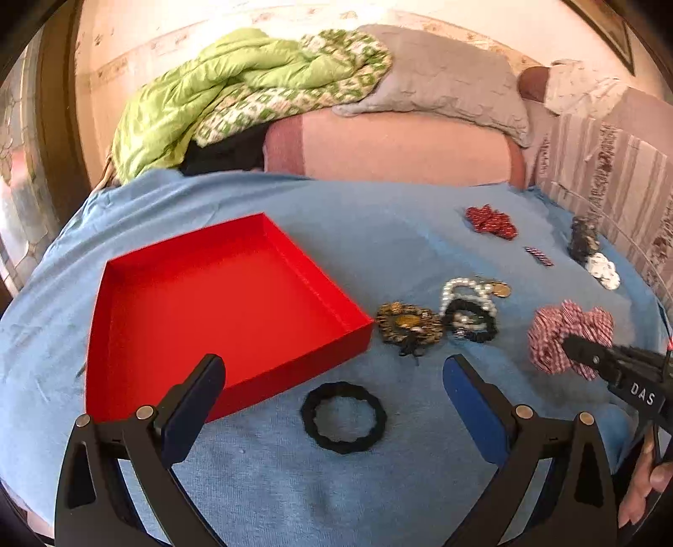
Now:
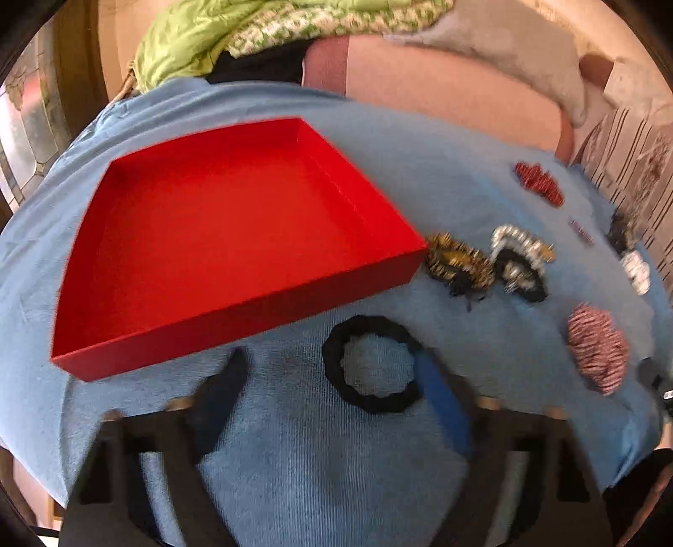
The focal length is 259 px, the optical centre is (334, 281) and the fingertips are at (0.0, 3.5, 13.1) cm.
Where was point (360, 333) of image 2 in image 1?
[328, 396]
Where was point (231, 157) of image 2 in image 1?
[209, 253]
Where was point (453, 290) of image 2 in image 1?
[402, 351]
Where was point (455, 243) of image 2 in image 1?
[406, 308]
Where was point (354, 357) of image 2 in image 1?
[325, 414]
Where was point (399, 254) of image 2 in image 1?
[354, 330]
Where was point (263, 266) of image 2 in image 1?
[248, 352]
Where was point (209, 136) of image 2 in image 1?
[188, 238]
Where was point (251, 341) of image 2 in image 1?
[245, 411]
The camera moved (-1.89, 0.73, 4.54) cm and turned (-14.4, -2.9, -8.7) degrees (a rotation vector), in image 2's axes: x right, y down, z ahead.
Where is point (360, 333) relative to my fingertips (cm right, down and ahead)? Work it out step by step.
Same point in image 1: (328, 396)
Lens distortion: too large to triangulate
Depth ≈ 14.4 cm
Right of the camera = (x - centre x) × depth / focal length = (360 - 334) × 14.4 / 259 = 1.4 cm
Down from the camera = (y - centre y) × depth / focal length = (333 - 281) × 14.4 / 259 = 2.9 cm
Offset = (right, down, depth) - fingertips = (1.4, 2.9, 14.4) - (0.0, 3.5, 13.1) = (1.4, -0.6, 1.3) cm
Is that point where the fingertips would close? maybe
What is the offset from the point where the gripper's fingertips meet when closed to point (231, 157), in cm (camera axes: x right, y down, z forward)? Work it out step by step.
Same point in image 1: (209, 253)
Lens distortion: too large to triangulate
Depth ≈ 24.9 cm
Right of the camera ≈ -11.5 cm
Down from the camera ≈ -13.8 cm
Offset = (right, down, depth) - fingertips = (-11.5, -13.8, 24.9) - (0.0, 3.5, 13.1) = (-11.5, -17.3, 11.8) cm
Is that point where the fingertips would close? no
